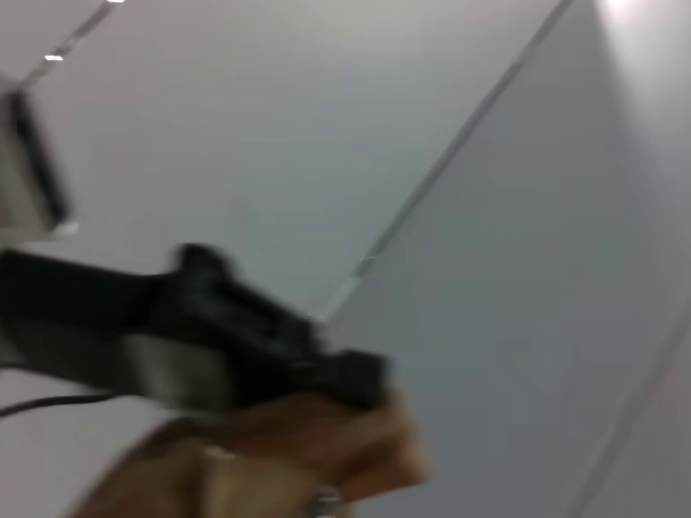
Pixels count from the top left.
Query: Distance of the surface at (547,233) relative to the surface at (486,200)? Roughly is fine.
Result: 0.12m
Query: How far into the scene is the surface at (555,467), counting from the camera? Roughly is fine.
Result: 0.55m
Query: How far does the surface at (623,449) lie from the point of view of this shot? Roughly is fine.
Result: 0.53m
